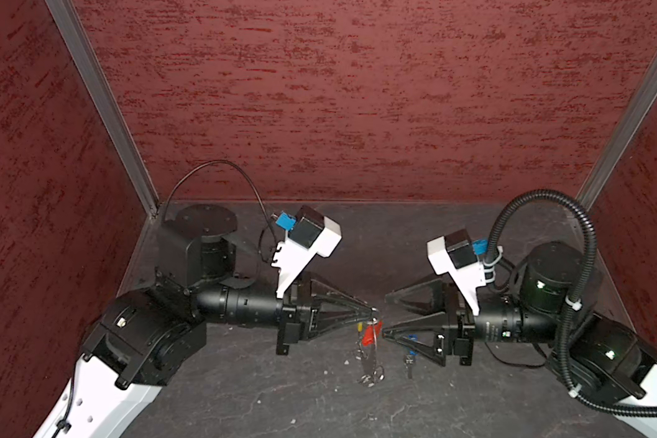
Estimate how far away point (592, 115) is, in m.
1.062
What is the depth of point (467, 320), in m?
0.497
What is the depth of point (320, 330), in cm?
50.0
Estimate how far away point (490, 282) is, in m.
0.506
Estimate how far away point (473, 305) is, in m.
0.499
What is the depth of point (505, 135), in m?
1.097
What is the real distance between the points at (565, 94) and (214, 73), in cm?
78.2
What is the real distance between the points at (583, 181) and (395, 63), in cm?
63.7
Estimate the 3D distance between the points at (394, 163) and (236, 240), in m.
0.802
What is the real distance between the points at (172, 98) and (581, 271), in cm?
93.1
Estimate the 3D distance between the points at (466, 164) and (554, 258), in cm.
74.1
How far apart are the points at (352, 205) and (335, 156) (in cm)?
16.0
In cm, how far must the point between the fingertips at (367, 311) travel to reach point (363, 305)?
1.2
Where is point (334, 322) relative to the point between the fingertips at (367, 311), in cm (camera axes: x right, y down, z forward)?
-3.8, 1.0, -0.9
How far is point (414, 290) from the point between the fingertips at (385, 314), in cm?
4.9
